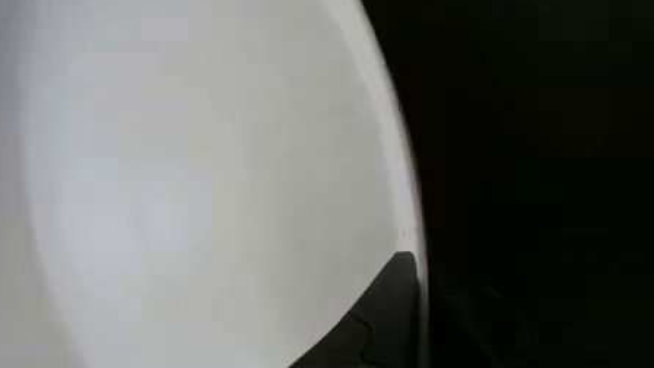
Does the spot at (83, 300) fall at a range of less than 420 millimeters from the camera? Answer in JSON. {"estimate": true}
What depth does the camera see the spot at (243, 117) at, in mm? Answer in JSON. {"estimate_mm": 169}
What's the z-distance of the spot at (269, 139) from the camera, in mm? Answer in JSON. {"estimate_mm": 162}
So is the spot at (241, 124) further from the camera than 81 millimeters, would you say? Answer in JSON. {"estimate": true}
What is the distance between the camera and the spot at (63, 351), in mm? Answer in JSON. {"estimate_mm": 221}
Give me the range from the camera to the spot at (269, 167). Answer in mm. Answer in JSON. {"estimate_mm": 163}
